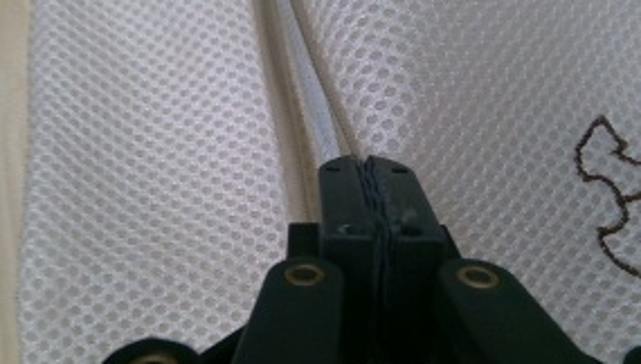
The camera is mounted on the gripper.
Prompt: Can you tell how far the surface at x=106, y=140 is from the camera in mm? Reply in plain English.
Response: Maybe 156 millimeters.

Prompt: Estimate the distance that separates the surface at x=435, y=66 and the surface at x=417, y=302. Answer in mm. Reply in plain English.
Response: The distance is about 89 millimeters.

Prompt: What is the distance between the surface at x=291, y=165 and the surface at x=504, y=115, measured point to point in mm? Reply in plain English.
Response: Close to 64 millimeters.

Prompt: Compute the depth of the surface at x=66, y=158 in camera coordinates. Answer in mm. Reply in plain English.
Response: 154 millimeters.

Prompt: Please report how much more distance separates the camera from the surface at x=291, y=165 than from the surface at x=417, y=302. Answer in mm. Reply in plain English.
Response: 64 millimeters more distance.

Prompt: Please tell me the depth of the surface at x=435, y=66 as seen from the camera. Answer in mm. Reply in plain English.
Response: Close to 147 millimeters.

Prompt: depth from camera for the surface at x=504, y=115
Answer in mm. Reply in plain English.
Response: Roughly 142 millimeters from the viewpoint.

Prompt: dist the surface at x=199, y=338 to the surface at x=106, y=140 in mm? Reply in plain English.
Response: About 71 millimeters.

